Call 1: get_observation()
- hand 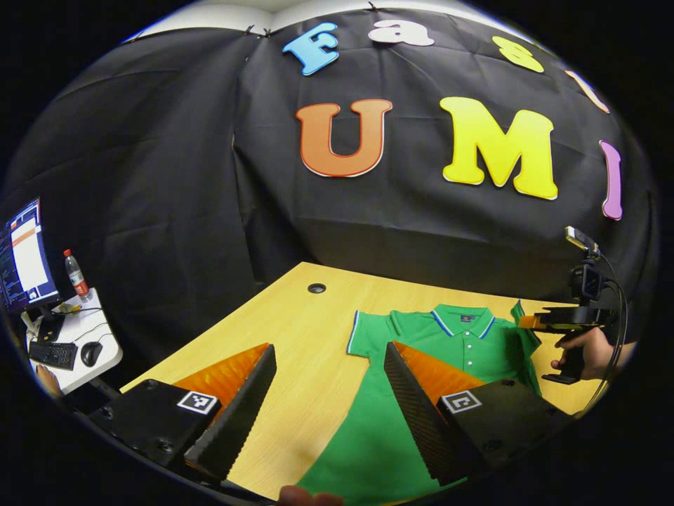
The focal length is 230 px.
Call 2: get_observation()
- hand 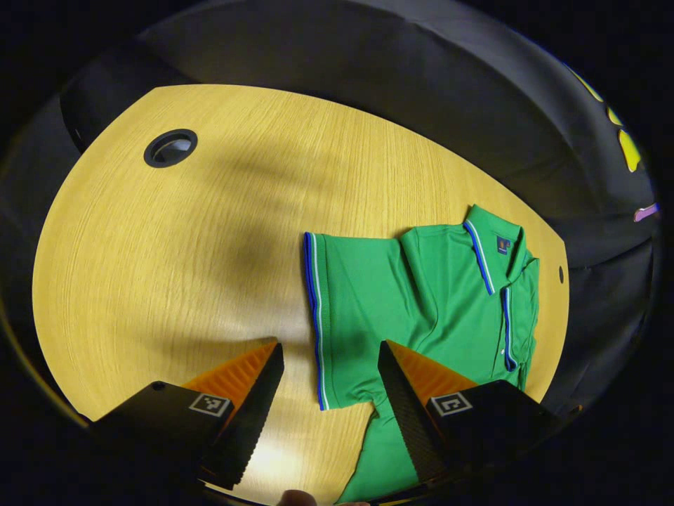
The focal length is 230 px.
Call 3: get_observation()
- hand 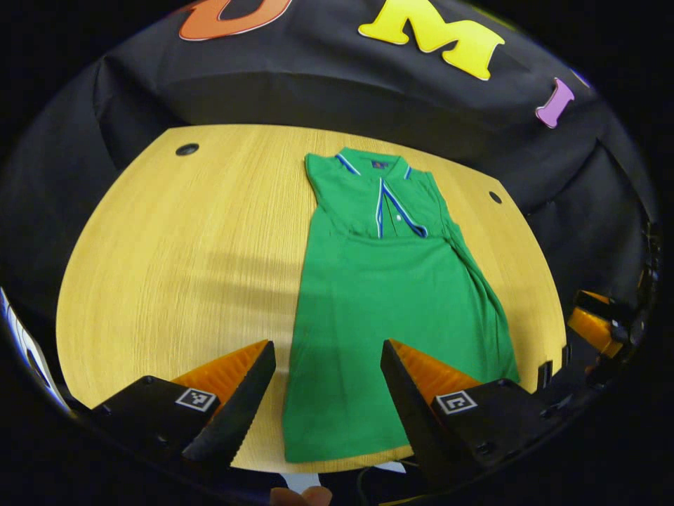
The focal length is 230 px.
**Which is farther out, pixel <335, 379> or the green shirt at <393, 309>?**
The green shirt at <393, 309>

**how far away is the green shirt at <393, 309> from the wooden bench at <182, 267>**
10.0 in

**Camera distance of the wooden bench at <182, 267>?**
8.6 in

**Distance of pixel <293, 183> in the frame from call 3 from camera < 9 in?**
Nope

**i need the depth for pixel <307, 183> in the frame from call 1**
25.5 in

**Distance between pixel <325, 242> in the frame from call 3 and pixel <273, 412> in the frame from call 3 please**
9.0 in

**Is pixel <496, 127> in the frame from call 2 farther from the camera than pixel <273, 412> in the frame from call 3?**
Yep

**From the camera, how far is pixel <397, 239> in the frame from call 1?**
23.9 in

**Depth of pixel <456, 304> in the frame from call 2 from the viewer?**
7.8 in

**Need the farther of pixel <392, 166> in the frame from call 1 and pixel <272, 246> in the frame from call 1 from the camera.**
Pixel <272, 246> in the frame from call 1

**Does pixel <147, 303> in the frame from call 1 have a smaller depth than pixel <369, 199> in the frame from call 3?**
Nope

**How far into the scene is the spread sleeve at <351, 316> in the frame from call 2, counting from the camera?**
6.1 in

